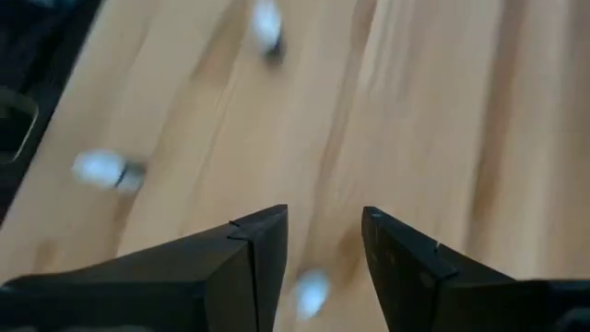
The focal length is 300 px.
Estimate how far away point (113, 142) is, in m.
0.222
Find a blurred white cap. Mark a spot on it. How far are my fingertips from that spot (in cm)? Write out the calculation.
Where the fingertips would meet: pixel (329, 216), depth ≈ 10.9 cm
Blurred white cap: pixel (312, 294), depth ≈ 18.4 cm
Forward = object depth - fingertip depth = 18.4 - 10.9 = 7.5 cm
Right of the fingertips ≈ -0.3 cm
Down from the fingertips ≈ 6.1 cm
Distance = sqrt(forward^2 + right^2 + down^2) = sqrt(7.5^2 + (-0.3)^2 + 6.1^2) = 9.7 cm
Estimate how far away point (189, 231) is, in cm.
20.1
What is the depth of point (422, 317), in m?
0.064
